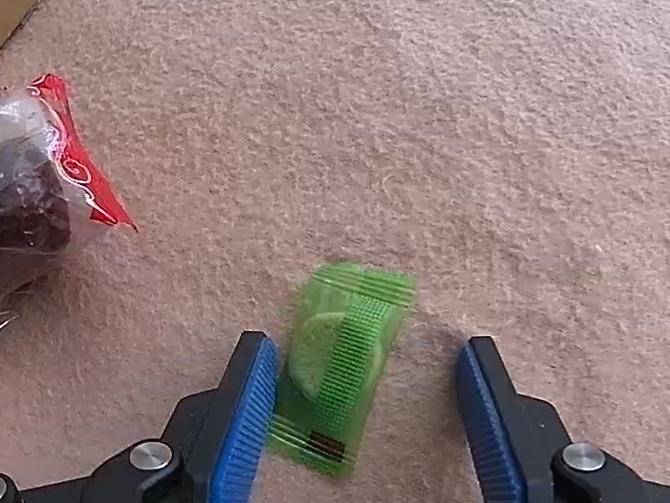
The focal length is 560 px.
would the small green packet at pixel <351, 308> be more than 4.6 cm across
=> no
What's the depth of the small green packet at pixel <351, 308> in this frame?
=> about 4.8 in
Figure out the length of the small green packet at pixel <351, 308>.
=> about 1.9 in
